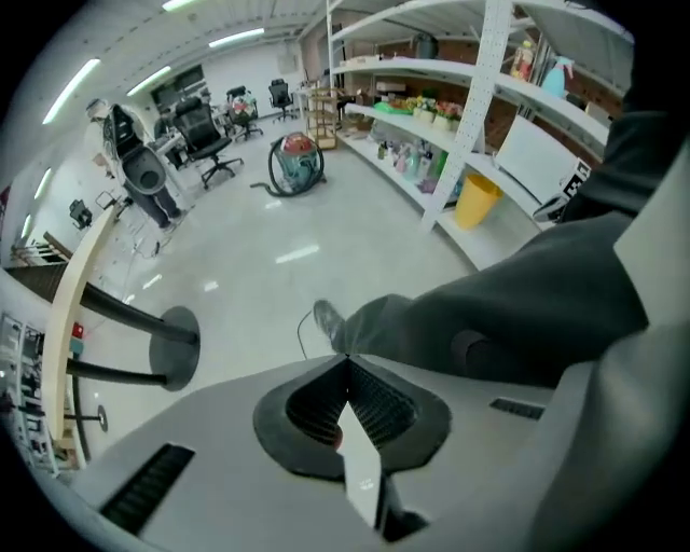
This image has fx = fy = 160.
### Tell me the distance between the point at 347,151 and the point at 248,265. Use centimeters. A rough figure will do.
I get 189 cm.

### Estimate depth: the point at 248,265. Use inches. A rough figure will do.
The point at 248,265 sits about 38 in away.

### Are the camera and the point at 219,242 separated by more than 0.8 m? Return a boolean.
True

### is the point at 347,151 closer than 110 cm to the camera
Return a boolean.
False

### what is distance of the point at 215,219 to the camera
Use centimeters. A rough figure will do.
I'd estimate 122 cm.

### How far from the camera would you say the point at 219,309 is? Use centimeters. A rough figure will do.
Somewhere near 81 cm.

